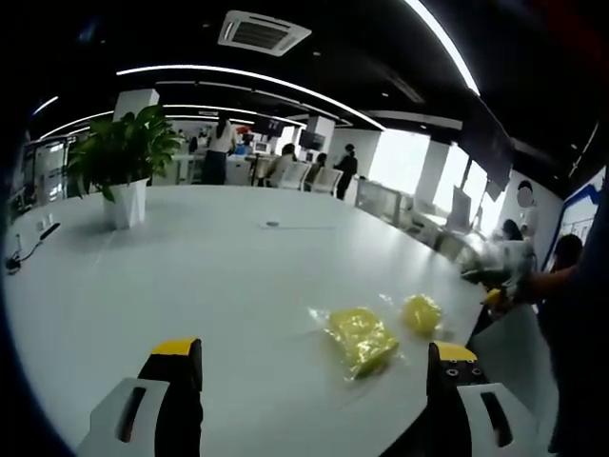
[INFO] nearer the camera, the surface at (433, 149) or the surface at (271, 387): The surface at (271, 387).
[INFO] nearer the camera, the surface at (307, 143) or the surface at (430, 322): The surface at (430, 322).
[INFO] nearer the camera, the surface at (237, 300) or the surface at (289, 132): The surface at (237, 300).
